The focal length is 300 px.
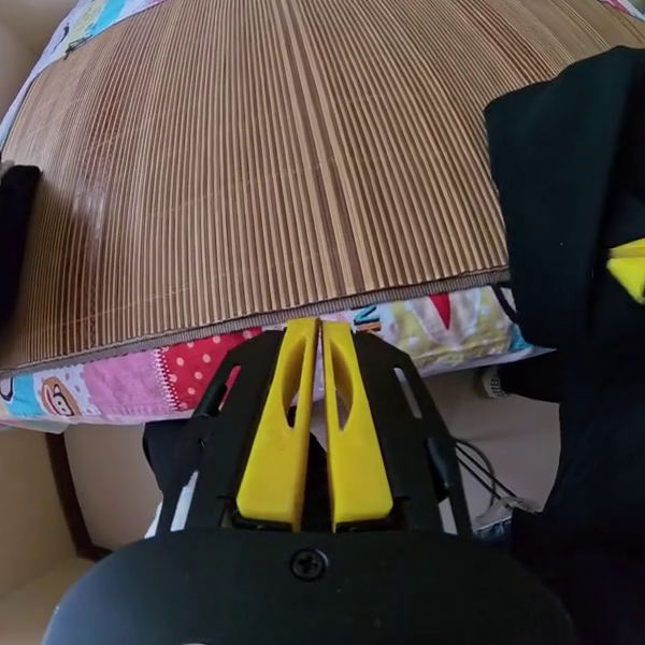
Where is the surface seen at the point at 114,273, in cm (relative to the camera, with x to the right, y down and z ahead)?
(-23.4, -5.6, 29.2)

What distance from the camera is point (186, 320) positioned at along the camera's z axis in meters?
0.273

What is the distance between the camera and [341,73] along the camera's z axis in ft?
0.971

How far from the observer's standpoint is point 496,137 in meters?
0.249

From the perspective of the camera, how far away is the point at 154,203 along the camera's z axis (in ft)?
0.978

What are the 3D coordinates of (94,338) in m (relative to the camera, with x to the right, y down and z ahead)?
(-0.258, 0.016, 0.284)

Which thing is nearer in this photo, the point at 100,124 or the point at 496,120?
the point at 496,120

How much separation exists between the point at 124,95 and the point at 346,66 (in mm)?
355

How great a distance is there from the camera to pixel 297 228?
272 mm

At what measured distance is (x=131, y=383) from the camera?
0.280m

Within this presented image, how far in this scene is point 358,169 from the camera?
275 mm

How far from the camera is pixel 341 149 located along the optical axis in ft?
0.916

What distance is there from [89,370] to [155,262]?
14.8 cm

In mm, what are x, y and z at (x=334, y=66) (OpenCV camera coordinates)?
(15, -319, 298)

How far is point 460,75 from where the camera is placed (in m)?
0.279

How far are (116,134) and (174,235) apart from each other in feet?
0.768

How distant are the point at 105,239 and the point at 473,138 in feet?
1.423

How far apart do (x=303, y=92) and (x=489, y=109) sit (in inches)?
8.43

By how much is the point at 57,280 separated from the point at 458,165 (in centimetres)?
49.6
